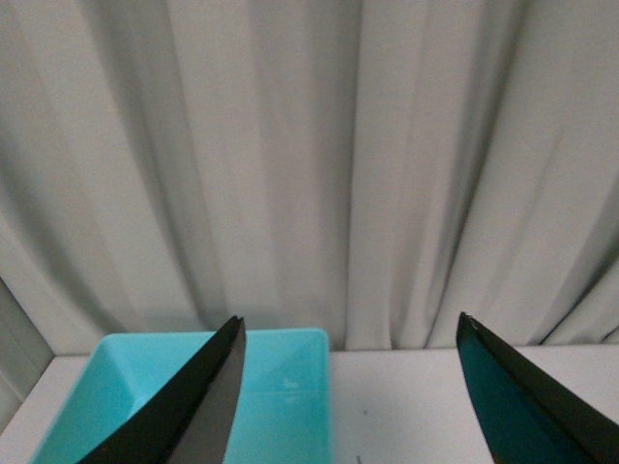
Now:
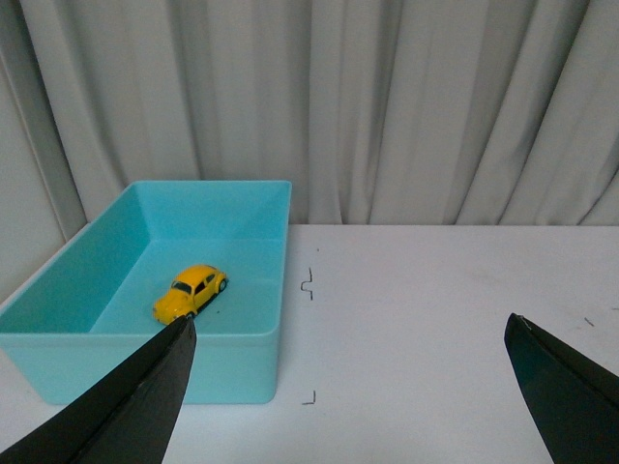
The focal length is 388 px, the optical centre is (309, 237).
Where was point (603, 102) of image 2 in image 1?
out of view
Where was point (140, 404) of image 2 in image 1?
on the gripper
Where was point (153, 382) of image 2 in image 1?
on the gripper
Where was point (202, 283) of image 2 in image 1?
out of view
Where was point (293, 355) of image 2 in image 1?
out of view
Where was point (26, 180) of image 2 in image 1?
out of view
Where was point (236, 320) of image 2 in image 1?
out of view
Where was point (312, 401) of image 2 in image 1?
out of view
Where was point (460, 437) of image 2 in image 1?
out of view
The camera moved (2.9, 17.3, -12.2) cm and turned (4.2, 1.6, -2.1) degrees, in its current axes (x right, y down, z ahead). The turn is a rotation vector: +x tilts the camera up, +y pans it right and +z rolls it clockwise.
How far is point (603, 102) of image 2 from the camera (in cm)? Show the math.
Match in image 1: out of view, so can't triangulate
Estimated depth ≈ 49.0 cm
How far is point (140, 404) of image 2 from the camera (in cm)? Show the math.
Match in image 1: it moves with the camera, so can't triangulate
Estimated depth ≈ 7.4 cm
